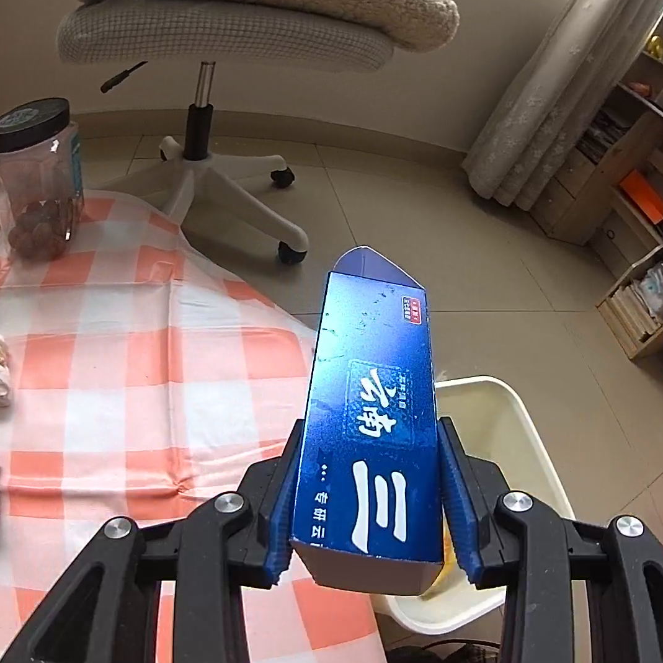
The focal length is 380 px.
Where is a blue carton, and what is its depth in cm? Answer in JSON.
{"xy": [366, 515], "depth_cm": 8.9}
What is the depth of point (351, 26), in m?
0.377
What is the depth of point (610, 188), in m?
1.244
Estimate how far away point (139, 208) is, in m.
0.406
